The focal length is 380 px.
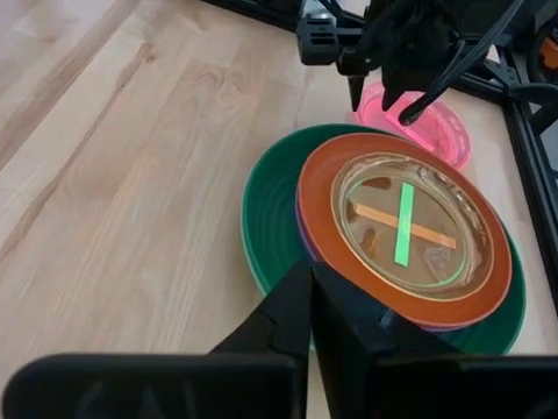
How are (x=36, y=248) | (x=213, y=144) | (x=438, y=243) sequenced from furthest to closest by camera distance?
1. (x=213, y=144)
2. (x=438, y=243)
3. (x=36, y=248)

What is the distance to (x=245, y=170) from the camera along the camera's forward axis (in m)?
0.38

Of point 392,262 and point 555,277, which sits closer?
point 392,262

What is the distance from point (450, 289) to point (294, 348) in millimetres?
286

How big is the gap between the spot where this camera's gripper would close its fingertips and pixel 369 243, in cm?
23.1

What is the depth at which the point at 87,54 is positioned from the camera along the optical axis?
40.9cm

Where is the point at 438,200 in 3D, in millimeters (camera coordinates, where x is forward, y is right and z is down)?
(378, 159, -9)

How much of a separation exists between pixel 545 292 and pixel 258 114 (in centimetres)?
35.3

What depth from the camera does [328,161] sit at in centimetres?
35.0

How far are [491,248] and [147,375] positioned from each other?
14.34 inches

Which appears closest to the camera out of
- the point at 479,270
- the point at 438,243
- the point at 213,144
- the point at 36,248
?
the point at 36,248

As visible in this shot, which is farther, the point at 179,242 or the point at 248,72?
the point at 248,72

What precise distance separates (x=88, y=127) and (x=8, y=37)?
0.15 metres

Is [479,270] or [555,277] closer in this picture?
[479,270]

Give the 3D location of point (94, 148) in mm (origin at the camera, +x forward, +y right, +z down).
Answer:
(344, -171, -56)

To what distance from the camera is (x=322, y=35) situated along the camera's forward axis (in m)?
0.35

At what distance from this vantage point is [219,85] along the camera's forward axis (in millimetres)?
433

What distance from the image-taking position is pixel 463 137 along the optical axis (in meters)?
0.48

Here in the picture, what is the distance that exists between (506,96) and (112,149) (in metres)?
0.54

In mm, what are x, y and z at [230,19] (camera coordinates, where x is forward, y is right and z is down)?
(514, -66, -260)

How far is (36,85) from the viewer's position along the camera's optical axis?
0.37m

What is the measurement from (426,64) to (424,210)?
134 mm

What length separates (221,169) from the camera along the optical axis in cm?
36.8

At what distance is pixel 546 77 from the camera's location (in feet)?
7.82

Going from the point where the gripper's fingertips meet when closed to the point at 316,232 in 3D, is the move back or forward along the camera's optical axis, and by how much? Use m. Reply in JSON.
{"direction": "forward", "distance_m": 0.187}

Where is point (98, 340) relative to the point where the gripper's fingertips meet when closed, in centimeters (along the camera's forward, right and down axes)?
(14.9, -13.4, 7.2)

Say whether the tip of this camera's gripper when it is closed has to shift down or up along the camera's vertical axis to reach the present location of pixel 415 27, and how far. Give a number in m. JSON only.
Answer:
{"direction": "up", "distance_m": 0.166}
